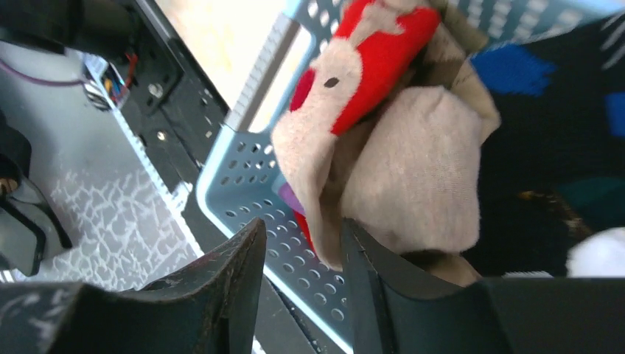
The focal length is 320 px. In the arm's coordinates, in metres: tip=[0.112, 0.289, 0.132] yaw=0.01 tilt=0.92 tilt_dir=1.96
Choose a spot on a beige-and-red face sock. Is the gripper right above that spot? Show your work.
Beige-and-red face sock: pixel (343, 74)
Where the gripper would land: (372, 199)
Error right in the picture ~ 0.019 m, after correcting for the viewing angle (in raw pixels, the point is left of the landing spot)
Error up in the picture ~ 0.066 m
Picture right, in the arm's axes = (cos(yaw), sin(yaw)) = (cos(0.01), sin(0.01)) = (1.000, 0.010)
Picture up, in the arm's axes = (-sin(yaw), cos(yaw)) = (-0.010, 1.000)
Move = error right * picture right + error up * picture up = 0.019 * (1.000, 0.010) + 0.066 * (-0.010, 1.000) = (0.018, 0.066) m
Target = tip + move = (0.112, 0.289) + (0.018, 0.066) = (0.130, 0.355) m
Length of the move = sqrt(0.018**2 + 0.066**2) = 0.068 m
Lined up (within 0.02 m)? 0.068 >= 0.02, so no
